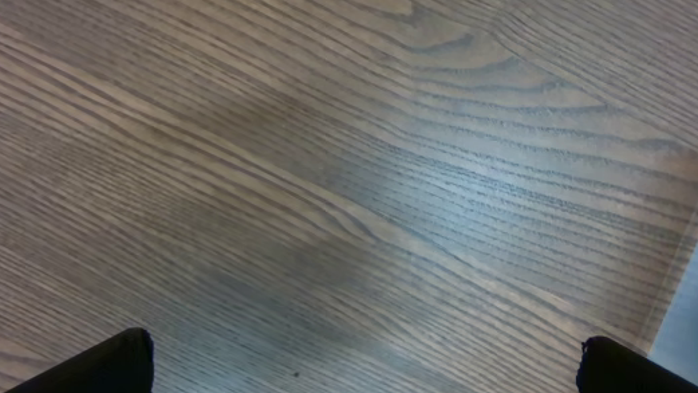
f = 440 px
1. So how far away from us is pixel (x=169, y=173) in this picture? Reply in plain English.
From the lens, pixel (x=169, y=173) is about 25.8 cm away.
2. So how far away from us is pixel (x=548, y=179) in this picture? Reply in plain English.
From the lens, pixel (x=548, y=179) is about 25.7 cm away.
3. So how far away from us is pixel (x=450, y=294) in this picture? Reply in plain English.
From the lens, pixel (x=450, y=294) is about 25.9 cm away.
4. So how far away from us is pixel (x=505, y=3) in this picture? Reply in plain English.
From the lens, pixel (x=505, y=3) is about 25.5 cm away.
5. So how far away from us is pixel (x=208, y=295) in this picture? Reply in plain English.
From the lens, pixel (x=208, y=295) is about 25.9 cm away.
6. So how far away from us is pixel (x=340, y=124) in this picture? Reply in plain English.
From the lens, pixel (x=340, y=124) is about 25.7 cm away.
